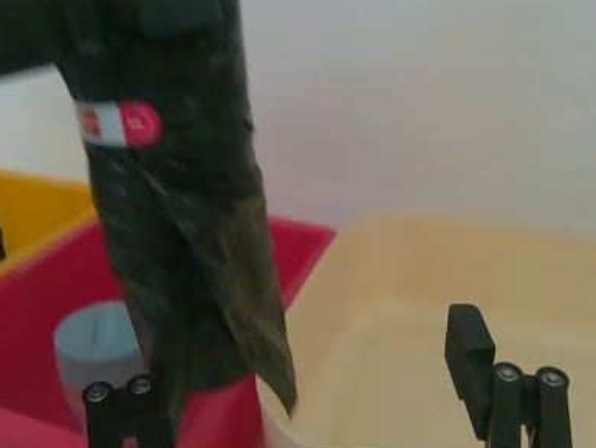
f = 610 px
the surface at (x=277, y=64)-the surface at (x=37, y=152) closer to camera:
surface at (x=277, y=64)
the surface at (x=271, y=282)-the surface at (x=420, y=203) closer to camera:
surface at (x=271, y=282)
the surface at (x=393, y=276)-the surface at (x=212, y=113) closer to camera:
surface at (x=212, y=113)
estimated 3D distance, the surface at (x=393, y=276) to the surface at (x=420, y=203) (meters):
0.076
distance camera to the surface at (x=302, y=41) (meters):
0.479
